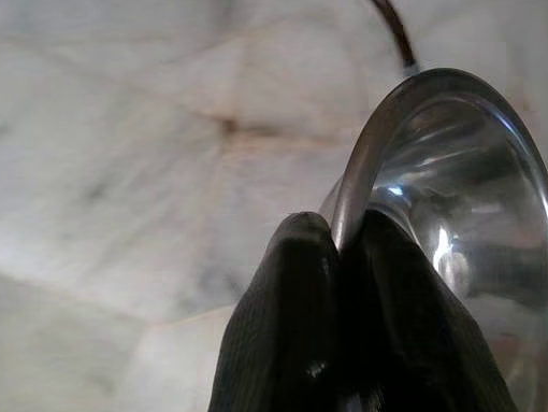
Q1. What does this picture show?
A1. Two black gripper fingers are pinching the rim of a shiny metal bowl-like container above a pale, marble-like tiled surface.

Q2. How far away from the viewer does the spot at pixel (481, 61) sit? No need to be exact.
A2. Depth: 0.72 m.

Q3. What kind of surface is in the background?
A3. Pale, marble-like tiles

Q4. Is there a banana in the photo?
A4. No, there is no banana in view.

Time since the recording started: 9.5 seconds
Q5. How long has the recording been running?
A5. 9.5 seconds

